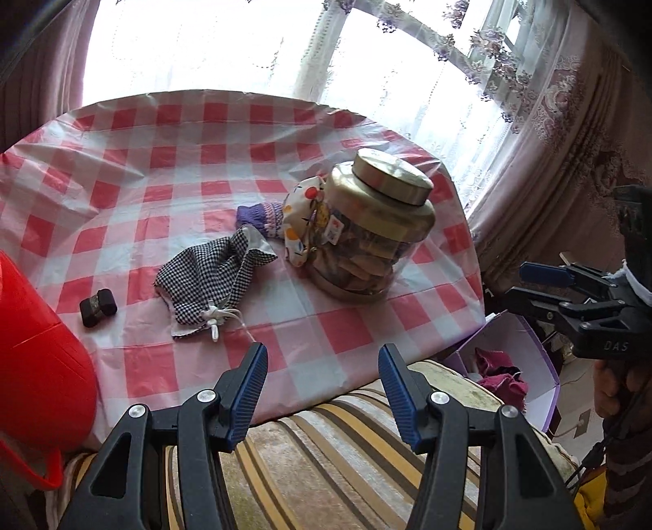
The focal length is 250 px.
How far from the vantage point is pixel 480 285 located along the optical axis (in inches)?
18.03

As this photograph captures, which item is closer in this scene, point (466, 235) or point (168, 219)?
point (168, 219)

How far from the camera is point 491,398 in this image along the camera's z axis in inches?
7.78

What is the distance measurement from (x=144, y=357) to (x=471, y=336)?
45.3 centimetres

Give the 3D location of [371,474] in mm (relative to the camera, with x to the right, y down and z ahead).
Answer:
(32, 126, 126)

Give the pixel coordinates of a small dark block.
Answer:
(97, 301)

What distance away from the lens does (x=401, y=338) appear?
1.010ft

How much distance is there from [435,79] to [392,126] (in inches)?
10.26

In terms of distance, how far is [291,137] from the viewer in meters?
0.52

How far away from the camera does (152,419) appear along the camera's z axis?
6.2 cm

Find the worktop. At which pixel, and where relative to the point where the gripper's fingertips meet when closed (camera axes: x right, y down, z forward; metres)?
(122, 171), offset (-0.379, -0.243, 0.200)

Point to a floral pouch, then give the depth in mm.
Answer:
[301,220], 305 mm

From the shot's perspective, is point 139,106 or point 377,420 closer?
point 377,420

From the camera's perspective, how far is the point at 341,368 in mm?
258

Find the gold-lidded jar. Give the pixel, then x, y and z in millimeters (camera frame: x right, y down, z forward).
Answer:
(375, 232), at (54, -49, 245)

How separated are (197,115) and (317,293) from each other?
1.565ft

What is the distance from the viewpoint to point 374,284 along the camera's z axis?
30.8 cm

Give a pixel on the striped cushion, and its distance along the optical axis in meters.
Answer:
(326, 460), 0.139 meters

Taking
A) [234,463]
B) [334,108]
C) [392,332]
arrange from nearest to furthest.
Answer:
[234,463] → [392,332] → [334,108]

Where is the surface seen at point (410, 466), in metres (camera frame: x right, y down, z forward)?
(0.060, 0.126, 0.130)

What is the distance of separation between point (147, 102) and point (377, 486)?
2.327 ft

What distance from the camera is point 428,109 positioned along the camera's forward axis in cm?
69.3
